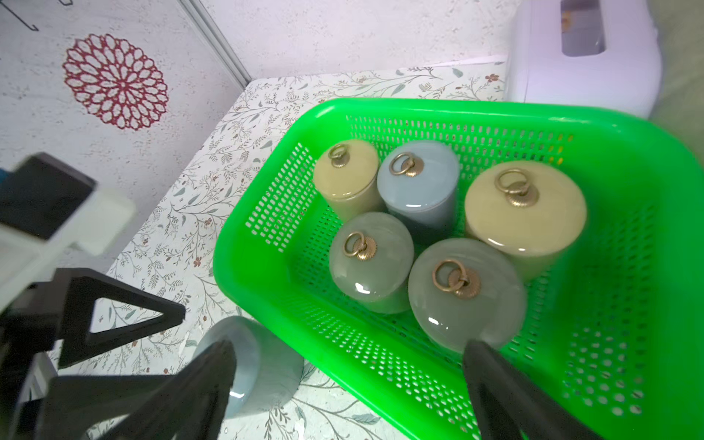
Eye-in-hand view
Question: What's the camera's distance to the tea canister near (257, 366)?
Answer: 22.2 centimeters

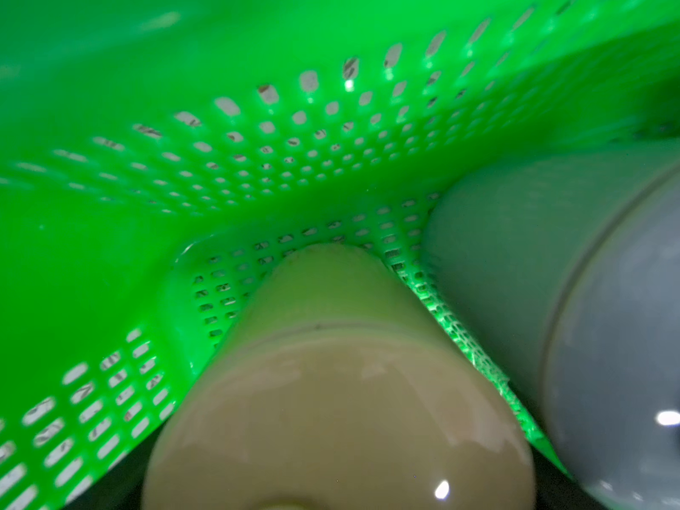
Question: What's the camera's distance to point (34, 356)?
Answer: 8.8 centimeters

